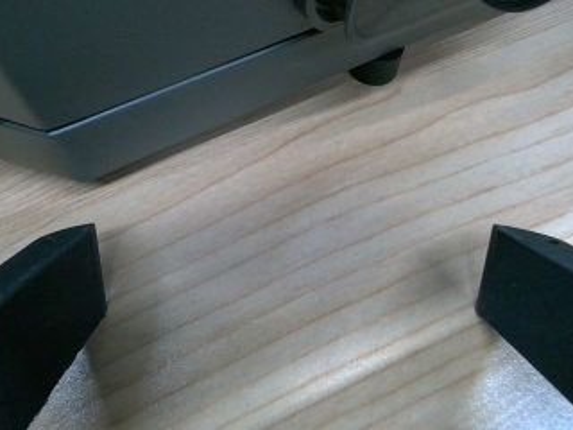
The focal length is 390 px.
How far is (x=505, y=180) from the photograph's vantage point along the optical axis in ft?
0.519

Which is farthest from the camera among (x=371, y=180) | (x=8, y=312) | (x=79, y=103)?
(x=371, y=180)

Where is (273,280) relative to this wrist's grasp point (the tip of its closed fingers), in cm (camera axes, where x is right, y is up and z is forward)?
(-0.4, -1.5, 1.9)

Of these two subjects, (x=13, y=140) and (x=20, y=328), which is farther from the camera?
(x=13, y=140)

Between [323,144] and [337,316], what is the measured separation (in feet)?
0.226

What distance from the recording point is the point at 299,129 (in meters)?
0.162

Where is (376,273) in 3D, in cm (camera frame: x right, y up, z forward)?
(3.1, -2.0, 13.7)

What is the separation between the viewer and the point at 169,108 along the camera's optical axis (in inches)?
4.82

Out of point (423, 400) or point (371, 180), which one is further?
point (371, 180)

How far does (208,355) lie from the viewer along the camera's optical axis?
0.120 m

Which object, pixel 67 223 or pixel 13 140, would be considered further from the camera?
pixel 67 223

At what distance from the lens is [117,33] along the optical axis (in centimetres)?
9.4

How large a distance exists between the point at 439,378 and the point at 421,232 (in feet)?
0.162

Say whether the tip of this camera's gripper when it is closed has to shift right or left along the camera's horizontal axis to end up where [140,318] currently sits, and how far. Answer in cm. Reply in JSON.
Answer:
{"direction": "left", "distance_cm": 4.7}

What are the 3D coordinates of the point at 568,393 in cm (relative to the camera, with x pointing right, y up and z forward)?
(5.5, -3.5, 8.1)

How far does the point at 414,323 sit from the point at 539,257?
55mm

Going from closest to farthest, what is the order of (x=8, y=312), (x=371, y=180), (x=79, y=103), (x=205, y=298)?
(x=8, y=312)
(x=79, y=103)
(x=205, y=298)
(x=371, y=180)

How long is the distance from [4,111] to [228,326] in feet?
0.301

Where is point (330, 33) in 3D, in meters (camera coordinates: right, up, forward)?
(0.014, 0.061, 0.132)

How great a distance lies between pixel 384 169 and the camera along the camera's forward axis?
0.513ft

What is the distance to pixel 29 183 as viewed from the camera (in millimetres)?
142

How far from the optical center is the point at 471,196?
0.154 metres

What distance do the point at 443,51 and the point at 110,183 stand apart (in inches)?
6.33

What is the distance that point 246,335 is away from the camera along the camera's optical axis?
12.4 centimetres

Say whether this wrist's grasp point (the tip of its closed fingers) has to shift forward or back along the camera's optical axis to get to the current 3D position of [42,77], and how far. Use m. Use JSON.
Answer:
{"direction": "back", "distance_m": 0.021}

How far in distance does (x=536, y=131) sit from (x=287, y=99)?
0.104 meters

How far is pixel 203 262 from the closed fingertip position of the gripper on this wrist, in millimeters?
36
